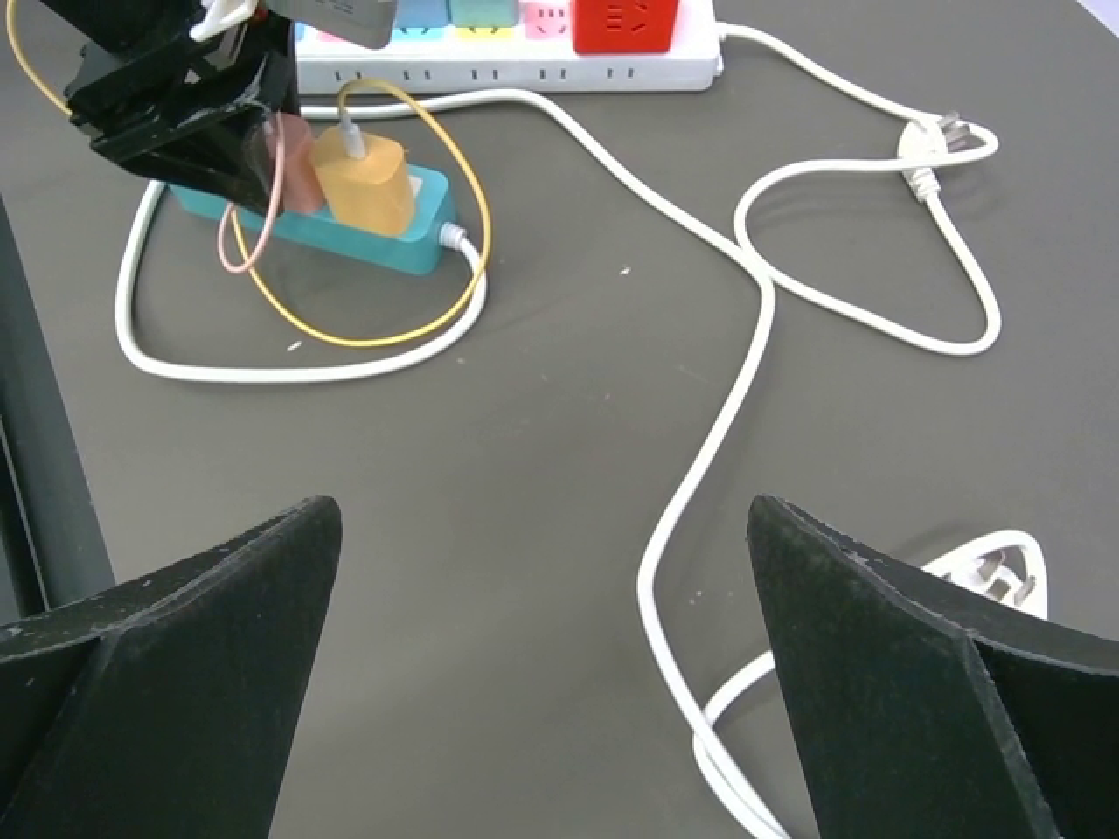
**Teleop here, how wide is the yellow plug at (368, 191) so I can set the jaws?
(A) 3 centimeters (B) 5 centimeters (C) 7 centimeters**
B

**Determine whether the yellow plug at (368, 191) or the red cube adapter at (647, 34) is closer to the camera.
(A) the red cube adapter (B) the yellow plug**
B

